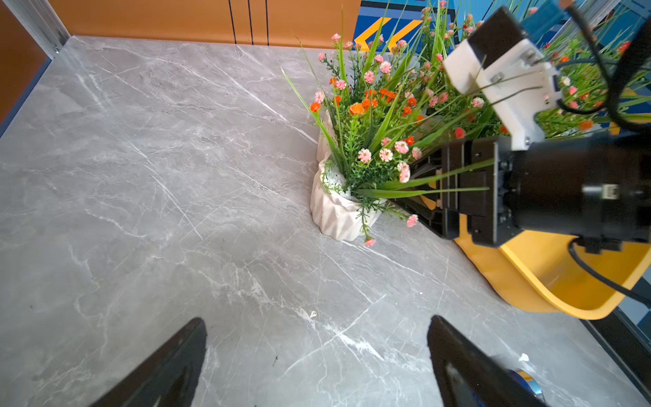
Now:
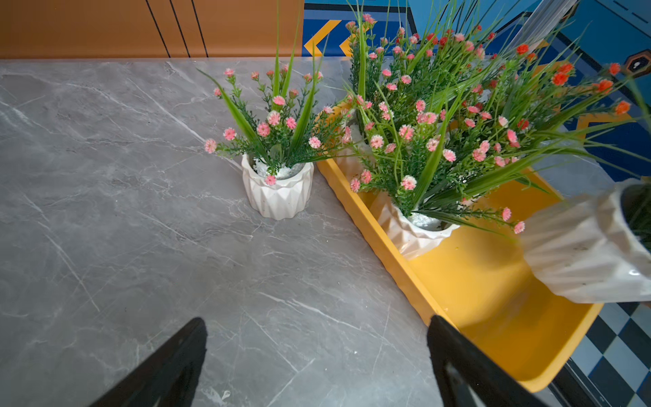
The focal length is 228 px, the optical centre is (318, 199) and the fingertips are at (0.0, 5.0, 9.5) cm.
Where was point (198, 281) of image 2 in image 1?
[281, 224]
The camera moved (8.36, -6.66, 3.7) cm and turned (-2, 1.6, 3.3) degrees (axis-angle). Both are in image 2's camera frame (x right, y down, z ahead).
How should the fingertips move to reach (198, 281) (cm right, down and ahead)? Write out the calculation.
In image 1: (281, 224)
Lens distortion: small
Without the rotation = (281, 224) rotated by (2, -1.6, -3.3) degrees = (276, 218)
Parallax in x = 276 − 198 = 78 px
Pixels from centre = 276 − 318 = -42 px
Depth = (focal length × move right − pixels from centre × move ahead) / parallax = (228 × 8.36 − (-42) × 3.7) / 78 = (1906.08 − (-155.4)) / 78 = 2061.48 / 78 = 26.4 cm
Right of the camera ≈ -13.9 cm
Down from the camera ≈ 8.9 cm
Offset = (right, down, depth) − fingertips = (-13.9, 8.9, 26.4) − (0.0, 5.0, 9.5) = (-13.9, 3.9, 16.9) cm
Between the fingers? no
